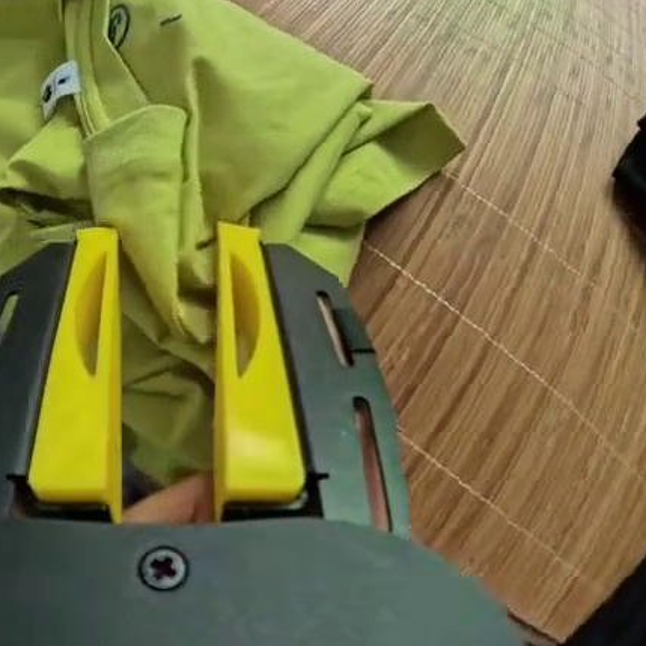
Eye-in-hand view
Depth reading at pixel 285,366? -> 0.086 m
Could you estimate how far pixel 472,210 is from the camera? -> 0.231 m
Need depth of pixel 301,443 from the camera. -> 0.075 m
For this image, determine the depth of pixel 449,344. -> 0.216 m
